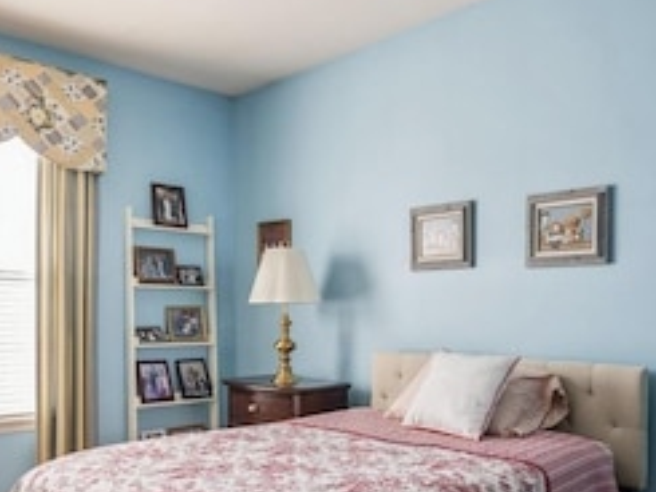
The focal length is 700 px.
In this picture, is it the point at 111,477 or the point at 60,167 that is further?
the point at 60,167

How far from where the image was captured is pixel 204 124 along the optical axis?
4.93 metres

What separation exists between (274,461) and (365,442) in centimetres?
49

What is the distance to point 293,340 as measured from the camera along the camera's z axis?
4.49 metres

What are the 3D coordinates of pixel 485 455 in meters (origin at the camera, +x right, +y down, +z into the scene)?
(0.56, 0.76, 2.47)

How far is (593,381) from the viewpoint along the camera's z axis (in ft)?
9.88

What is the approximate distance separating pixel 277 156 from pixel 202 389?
1.65m

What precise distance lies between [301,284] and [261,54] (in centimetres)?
143

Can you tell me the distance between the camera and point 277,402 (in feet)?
12.5

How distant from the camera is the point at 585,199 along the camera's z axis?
10.6 feet

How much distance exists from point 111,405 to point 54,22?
7.33ft

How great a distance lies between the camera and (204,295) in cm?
480

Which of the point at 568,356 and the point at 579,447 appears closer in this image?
the point at 579,447

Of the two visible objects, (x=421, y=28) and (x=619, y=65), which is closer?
(x=619, y=65)

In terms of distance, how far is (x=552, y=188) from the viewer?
3.37 meters

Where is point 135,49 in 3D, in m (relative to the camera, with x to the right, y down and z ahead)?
(-1.15, -1.13, 4.20)

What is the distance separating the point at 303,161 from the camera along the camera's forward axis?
4578 millimetres

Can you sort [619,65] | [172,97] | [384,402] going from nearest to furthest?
[619,65]
[384,402]
[172,97]

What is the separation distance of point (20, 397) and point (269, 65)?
2.53 meters

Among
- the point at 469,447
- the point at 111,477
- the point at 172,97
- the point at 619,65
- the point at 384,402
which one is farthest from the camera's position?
the point at 172,97

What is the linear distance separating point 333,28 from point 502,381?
2158mm

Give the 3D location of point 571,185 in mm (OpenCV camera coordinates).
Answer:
(1103, -254, 3307)

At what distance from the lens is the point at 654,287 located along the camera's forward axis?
3.01 meters
